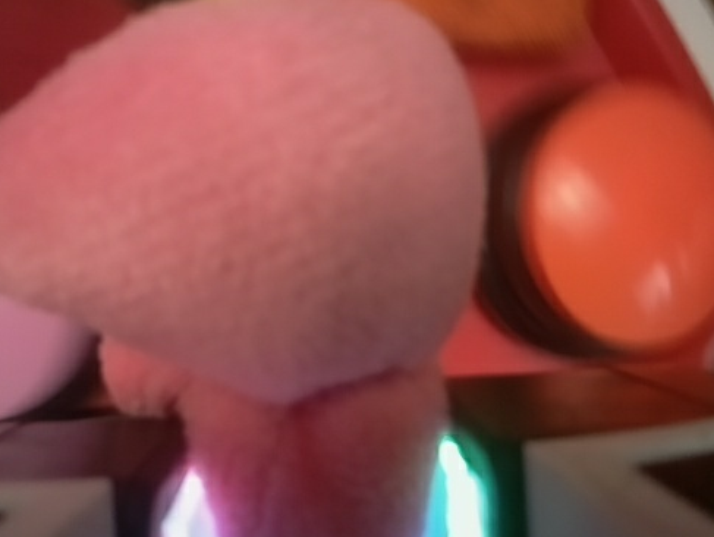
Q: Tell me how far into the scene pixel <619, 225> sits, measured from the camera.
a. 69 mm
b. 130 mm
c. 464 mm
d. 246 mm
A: b
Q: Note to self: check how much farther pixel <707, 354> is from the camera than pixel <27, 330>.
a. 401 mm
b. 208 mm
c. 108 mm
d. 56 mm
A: d
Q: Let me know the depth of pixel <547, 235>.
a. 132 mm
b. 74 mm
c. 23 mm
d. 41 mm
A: a
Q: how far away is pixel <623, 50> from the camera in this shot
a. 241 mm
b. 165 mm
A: b
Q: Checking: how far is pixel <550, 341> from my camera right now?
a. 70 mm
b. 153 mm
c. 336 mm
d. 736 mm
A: b
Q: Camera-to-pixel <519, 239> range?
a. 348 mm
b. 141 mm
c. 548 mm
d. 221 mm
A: b
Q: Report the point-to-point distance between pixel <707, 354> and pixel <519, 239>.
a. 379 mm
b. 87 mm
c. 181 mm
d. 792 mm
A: b
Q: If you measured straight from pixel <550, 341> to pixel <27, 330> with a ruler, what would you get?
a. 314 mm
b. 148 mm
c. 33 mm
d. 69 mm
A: b
